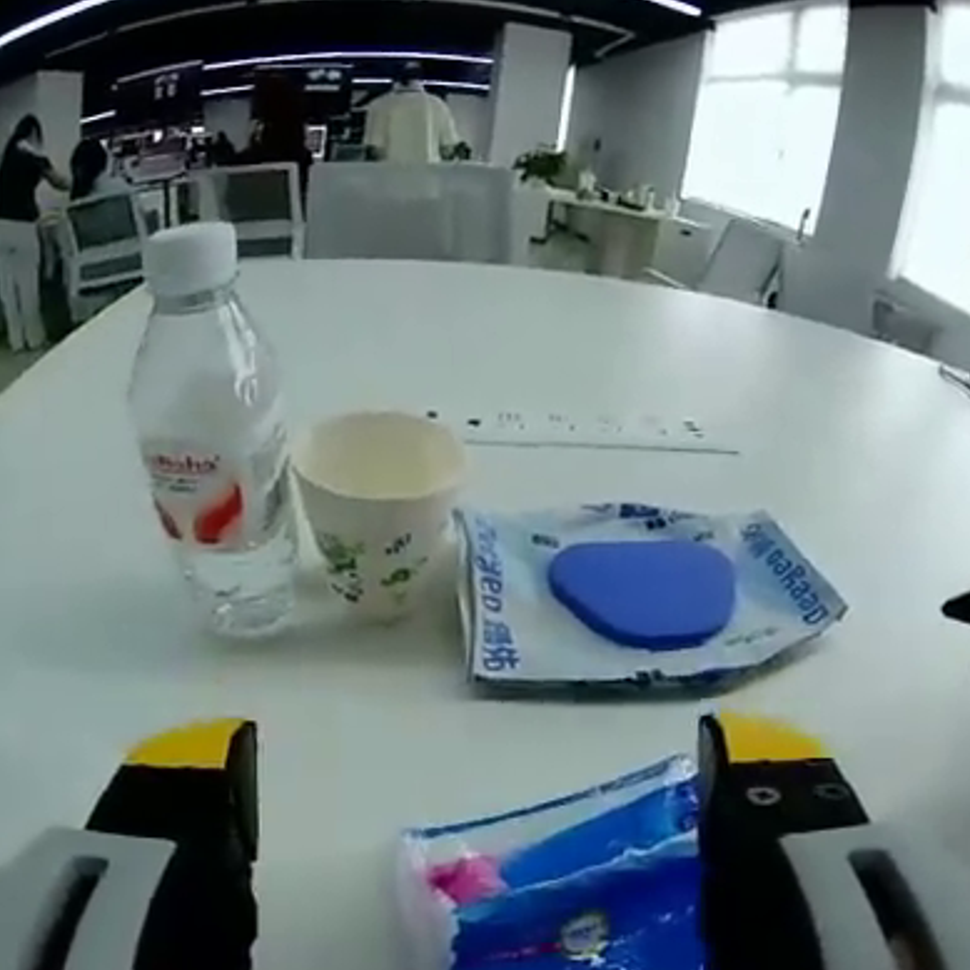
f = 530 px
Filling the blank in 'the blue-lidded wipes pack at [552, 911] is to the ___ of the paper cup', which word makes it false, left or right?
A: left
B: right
A

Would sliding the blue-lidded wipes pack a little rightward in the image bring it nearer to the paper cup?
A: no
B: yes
A

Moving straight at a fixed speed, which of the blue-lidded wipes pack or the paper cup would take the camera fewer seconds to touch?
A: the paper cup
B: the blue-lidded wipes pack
B

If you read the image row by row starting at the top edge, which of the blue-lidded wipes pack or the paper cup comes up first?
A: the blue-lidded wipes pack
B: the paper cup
B

